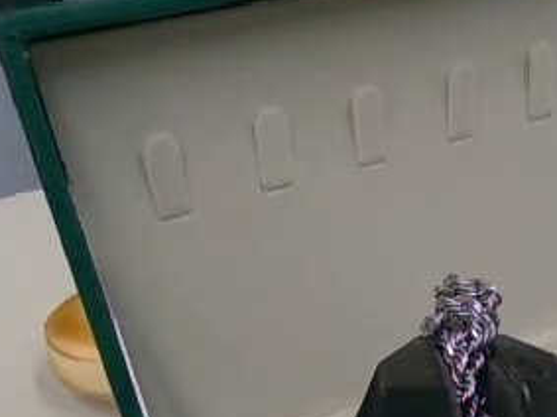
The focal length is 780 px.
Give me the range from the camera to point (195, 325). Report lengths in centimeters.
19.2 centimeters.
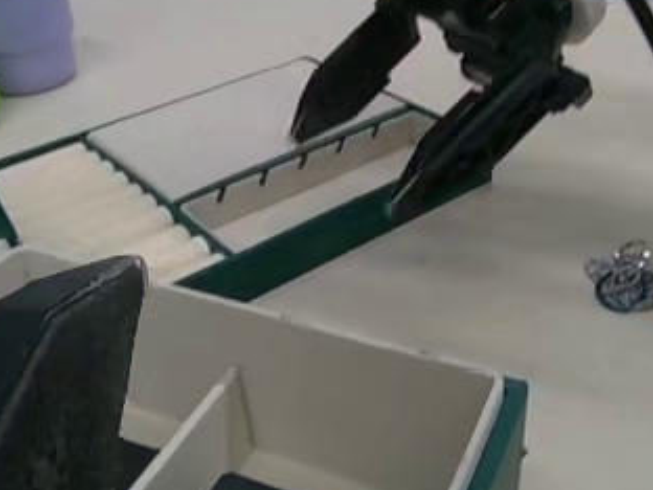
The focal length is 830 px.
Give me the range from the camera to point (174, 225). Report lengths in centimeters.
35.7 centimeters.
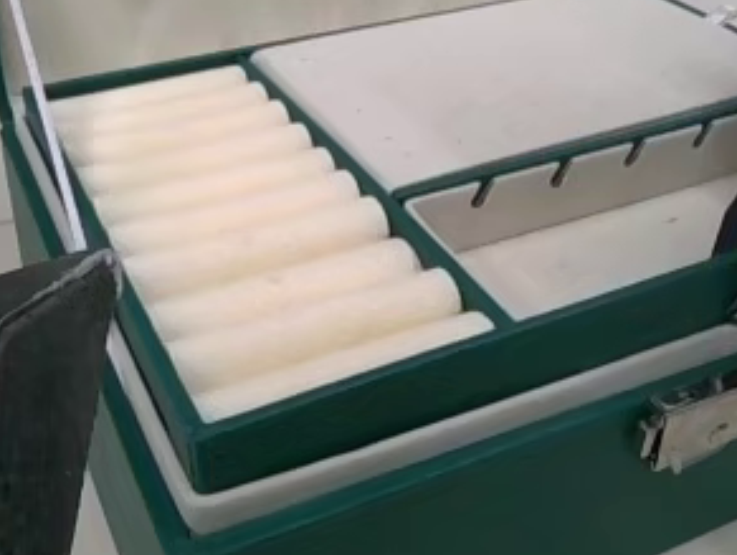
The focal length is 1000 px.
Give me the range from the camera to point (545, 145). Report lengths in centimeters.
24.3 centimeters.
